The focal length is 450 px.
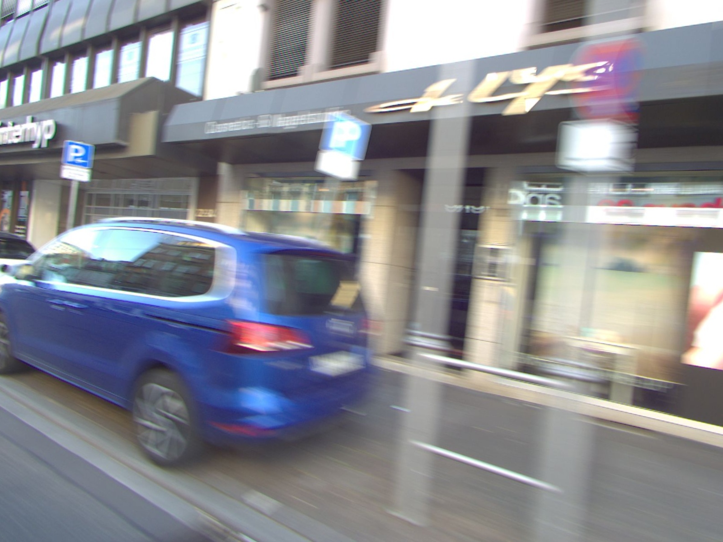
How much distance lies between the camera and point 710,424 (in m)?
4.73

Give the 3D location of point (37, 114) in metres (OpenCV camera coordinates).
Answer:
(-7.11, -3.31, 9.87)

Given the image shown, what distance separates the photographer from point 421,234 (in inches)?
308

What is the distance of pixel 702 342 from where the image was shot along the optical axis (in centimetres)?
485

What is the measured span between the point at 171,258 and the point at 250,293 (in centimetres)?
91

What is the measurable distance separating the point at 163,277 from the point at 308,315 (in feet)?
3.82

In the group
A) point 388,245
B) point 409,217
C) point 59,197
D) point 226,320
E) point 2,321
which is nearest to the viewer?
point 226,320

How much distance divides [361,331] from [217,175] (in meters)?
6.72

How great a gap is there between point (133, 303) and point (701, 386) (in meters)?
5.64

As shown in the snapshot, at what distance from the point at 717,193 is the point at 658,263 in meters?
0.96

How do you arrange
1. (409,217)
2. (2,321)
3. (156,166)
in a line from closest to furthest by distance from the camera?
(2,321)
(409,217)
(156,166)

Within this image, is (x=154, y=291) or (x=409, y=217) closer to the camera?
(x=154, y=291)

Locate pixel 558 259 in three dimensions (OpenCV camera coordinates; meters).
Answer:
(2.72, -0.16, 6.17)

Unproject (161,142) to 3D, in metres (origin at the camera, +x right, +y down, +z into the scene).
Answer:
(-3.60, -2.22, 8.09)

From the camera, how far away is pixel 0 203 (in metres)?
15.7

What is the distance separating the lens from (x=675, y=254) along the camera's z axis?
17.9ft

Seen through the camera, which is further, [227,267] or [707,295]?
[707,295]

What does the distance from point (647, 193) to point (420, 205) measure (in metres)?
3.34

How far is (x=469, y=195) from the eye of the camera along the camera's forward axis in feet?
26.9

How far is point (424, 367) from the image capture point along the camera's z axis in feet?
21.5

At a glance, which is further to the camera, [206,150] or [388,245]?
[206,150]

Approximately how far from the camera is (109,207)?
15.7 m

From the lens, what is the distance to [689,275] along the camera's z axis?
5383mm
